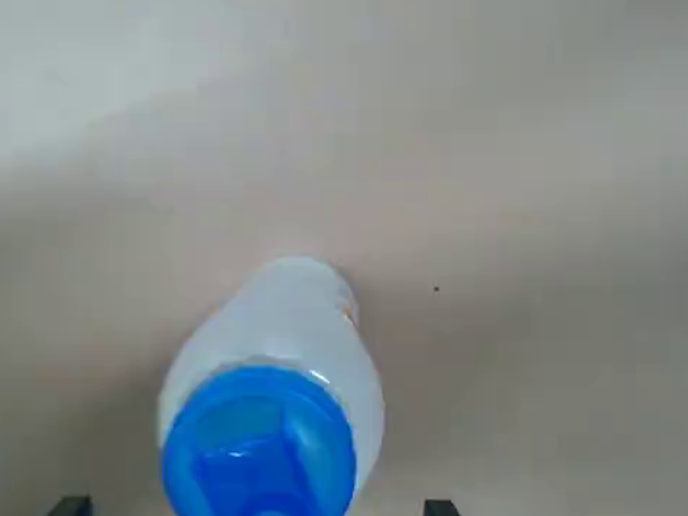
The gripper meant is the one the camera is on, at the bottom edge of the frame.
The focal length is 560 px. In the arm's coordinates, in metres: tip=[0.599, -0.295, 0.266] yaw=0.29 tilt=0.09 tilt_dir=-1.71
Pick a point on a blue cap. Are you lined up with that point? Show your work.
Blue cap: pixel (258, 463)
Where the gripper would land: (265, 490)
Offset right in the image ≈ -0.002 m
Offset up in the image ≈ 0.007 m
Image right, in the arm's axes = (cos(yaw), sin(yaw)) = (cos(0.29), sin(0.29)) = (0.958, 0.286)
Image up, in the arm's axes = (-sin(yaw), cos(yaw)) = (-0.286, 0.958)
Move = offset right * image right + offset up * image up = -0.002 * (0.958, 0.286) + 0.007 * (-0.286, 0.958) = (-0.004, 0.006) m
Target = tip + move = (0.599, -0.295) + (-0.004, 0.006) = (0.595, -0.289) m
Distance to move = sqrt((-0.004)^2 + 0.006^2) = 0.007 m
Lined up (within 0.02 m)? 0.007 < 0.02, so yes
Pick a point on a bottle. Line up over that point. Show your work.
Bottle: pixel (271, 411)
Where the gripper would land: (265, 490)
Offset right in the image ≈ 0.001 m
Offset up in the image ≈ 0.020 m
Image right, in the arm's axes = (cos(yaw), sin(yaw)) = (cos(0.29), sin(0.29)) = (0.958, 0.286)
Image up, in the arm's axes = (-sin(yaw), cos(yaw)) = (-0.286, 0.958)
Move = offset right * image right + offset up * image up = 0.001 * (0.958, 0.286) + 0.020 * (-0.286, 0.958) = (-0.005, 0.019) m
Target = tip + move = (0.599, -0.295) + (-0.005, 0.019) = (0.594, -0.276) m
Distance to move = sqrt((-0.005)^2 + 0.019^2) = 0.01965 m
Lined up before moving (within 0.02 m)? 0.01965 < 0.02, so yes
